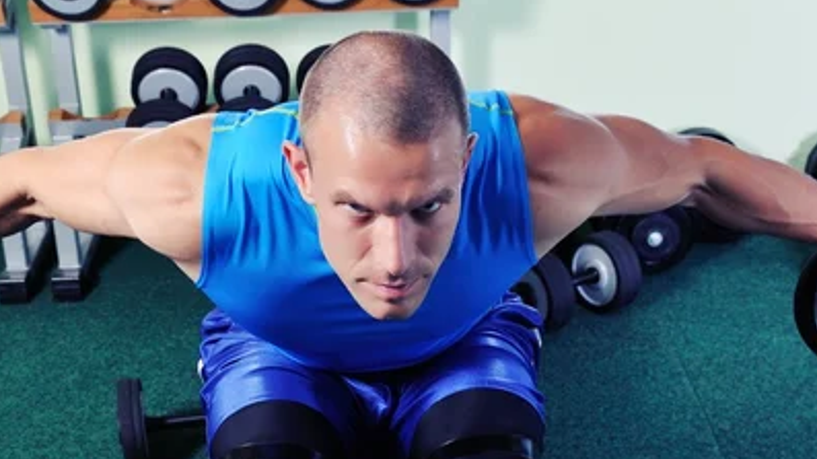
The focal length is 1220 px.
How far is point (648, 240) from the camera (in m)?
2.94
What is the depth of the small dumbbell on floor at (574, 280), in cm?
272.9
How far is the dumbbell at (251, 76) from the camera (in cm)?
290.8
